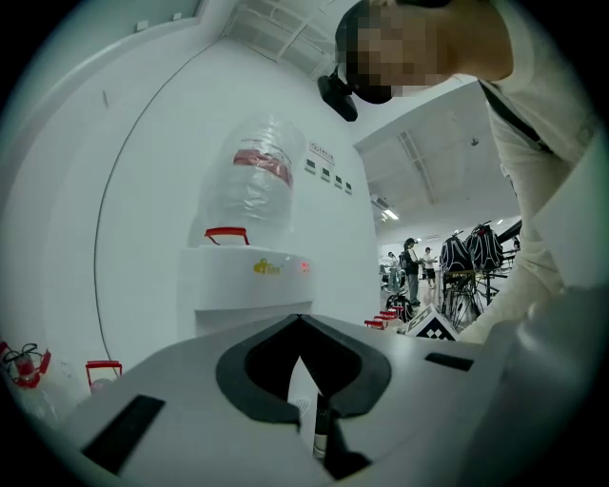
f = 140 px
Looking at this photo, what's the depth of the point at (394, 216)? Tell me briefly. The point at (394, 216) is at a depth of 4769 millimetres.
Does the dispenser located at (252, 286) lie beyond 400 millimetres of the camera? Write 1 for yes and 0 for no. 0
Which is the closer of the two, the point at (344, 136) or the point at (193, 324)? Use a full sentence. For the point at (344, 136) versus the point at (193, 324), closer to the camera is the point at (193, 324).
